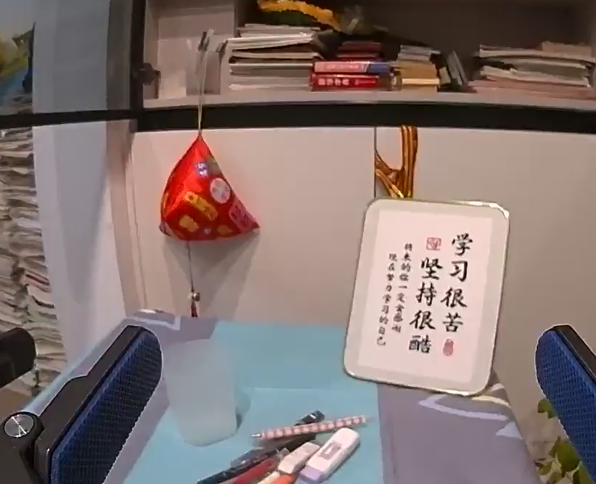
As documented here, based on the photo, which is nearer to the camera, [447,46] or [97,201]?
[97,201]

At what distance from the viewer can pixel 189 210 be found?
0.770 meters

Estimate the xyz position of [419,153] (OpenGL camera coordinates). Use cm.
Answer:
(22.8, 16.5, -80.6)

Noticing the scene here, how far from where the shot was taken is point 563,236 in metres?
0.794

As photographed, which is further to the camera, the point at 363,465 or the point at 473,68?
the point at 473,68

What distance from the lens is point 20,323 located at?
117.6 cm

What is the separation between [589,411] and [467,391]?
18.50 inches

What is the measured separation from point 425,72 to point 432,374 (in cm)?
61.6

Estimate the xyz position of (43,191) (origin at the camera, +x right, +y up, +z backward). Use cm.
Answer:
(-59.8, 10.1, -92.2)

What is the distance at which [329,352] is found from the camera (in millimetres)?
639

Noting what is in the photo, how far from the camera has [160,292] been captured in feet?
3.272

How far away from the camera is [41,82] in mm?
847

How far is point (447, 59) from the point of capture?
927mm

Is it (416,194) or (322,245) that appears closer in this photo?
(416,194)

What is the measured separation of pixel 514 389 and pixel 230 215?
73.7cm

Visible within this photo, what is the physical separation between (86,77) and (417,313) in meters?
0.785

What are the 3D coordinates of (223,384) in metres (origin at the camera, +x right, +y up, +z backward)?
(-0.079, -0.148, -0.445)

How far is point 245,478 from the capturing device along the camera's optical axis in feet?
1.273

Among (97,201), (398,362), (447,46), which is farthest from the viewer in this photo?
(447,46)

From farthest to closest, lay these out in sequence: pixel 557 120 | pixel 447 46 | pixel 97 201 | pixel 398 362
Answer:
1. pixel 447 46
2. pixel 97 201
3. pixel 557 120
4. pixel 398 362

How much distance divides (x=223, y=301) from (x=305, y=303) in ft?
0.604

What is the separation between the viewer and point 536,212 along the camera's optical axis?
2.596 ft

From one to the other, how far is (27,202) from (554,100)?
1280 millimetres
